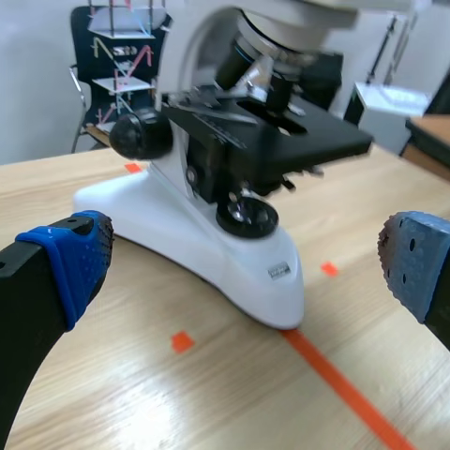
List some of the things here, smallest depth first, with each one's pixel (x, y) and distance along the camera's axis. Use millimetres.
- white microscope: [226, 129], 282 mm
- orange tape strip: [383, 430], 303 mm
- orange tape square: [182, 342], 343 mm
- orange tape square: [328, 267], 460 mm
- black folding chair: [96, 54], 1238 mm
- white box: [382, 112], 1969 mm

